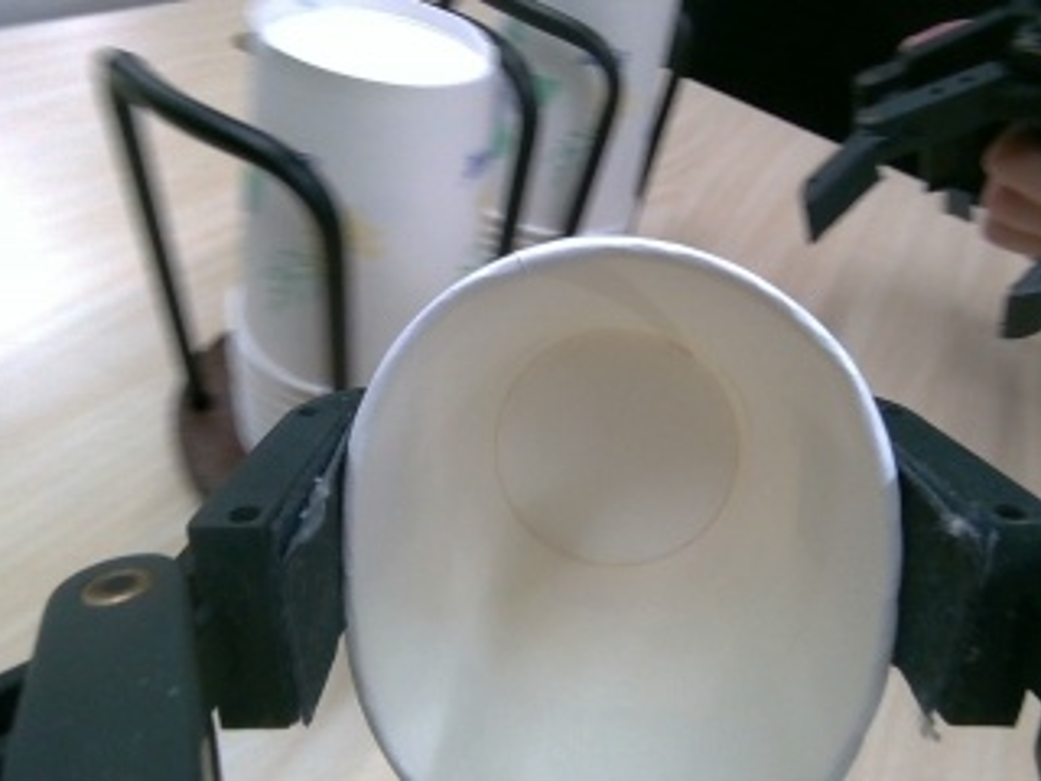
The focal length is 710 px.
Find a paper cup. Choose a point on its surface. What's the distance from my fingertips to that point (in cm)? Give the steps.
Where the fingertips would meet: pixel (584, 437), depth ~ 11.4 cm
Paper cup: pixel (626, 558), depth ~ 11.7 cm
Ahead = object depth - fingertip depth = 11.7 - 11.4 = 0.3 cm
Right of the fingertips ~ 0.7 cm
Down from the fingertips ~ 2.0 cm
Straight-line distance = sqrt(ahead**2 + right**2 + down**2) = sqrt(0.3**2 + 0.7**2 + 2.0**2) = 2.1 cm
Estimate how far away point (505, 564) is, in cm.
10.9
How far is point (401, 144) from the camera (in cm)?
14.6
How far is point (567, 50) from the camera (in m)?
0.212
